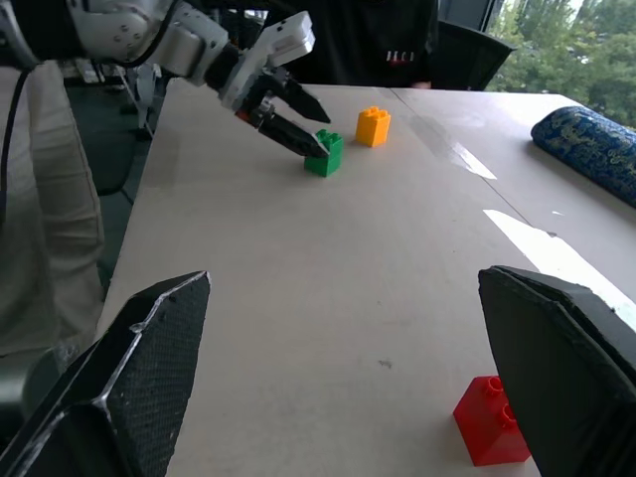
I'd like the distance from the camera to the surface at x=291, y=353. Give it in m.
0.247
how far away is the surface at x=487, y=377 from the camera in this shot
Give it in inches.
7.8
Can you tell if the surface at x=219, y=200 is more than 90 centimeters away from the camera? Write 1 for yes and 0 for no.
0
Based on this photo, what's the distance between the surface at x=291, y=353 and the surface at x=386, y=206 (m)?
0.203
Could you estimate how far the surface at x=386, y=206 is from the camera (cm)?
39.6
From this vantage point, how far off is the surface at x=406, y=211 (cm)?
39.2
